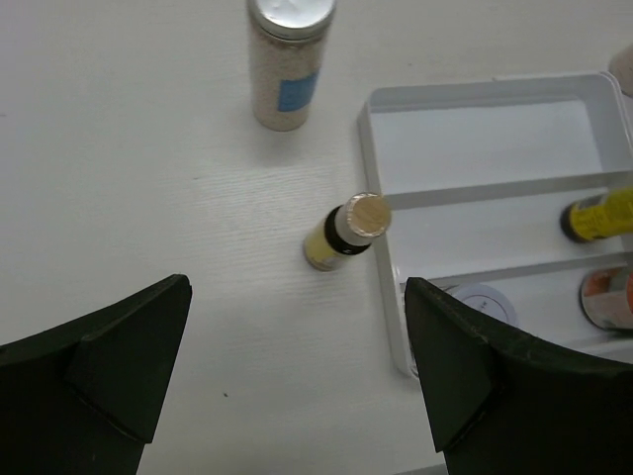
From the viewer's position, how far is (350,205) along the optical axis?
22.3 centimetres

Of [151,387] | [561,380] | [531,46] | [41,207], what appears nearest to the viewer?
[561,380]

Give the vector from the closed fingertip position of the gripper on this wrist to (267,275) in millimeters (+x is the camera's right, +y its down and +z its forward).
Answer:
(-33, 15, 212)

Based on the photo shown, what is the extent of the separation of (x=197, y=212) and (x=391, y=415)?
259 mm

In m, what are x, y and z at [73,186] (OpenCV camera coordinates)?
(-0.215, -0.050, 0.352)

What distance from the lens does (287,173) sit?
0.38 m

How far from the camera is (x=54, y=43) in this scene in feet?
1.22

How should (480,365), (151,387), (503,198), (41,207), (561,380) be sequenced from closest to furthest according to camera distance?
(561,380), (480,365), (151,387), (41,207), (503,198)

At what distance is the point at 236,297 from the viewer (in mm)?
355

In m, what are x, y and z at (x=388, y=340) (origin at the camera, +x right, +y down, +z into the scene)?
(0.075, 0.094, 0.365)

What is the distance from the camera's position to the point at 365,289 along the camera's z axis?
0.37m

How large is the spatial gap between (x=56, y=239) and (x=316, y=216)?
235mm

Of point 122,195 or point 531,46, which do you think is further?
point 531,46

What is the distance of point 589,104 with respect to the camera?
1.382 ft

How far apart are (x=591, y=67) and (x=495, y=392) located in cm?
51.7

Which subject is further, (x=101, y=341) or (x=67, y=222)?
(x=67, y=222)

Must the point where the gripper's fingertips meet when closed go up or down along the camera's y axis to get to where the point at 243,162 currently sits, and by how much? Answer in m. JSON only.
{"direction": "up", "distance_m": 0.092}

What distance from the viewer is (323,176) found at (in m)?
0.38

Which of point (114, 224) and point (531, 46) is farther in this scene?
point (531, 46)

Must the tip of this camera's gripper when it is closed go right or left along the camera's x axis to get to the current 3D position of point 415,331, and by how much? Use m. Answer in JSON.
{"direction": "right", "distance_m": 0.042}

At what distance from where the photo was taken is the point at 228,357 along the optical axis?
0.35 m

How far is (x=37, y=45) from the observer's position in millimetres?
368

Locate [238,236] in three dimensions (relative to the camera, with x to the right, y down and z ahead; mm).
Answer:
(-65, -5, 363)

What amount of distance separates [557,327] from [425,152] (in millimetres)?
216

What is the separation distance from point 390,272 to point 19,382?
29.9 cm

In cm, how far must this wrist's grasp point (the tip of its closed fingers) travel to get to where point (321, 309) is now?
21.8

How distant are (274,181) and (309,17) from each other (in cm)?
16.0
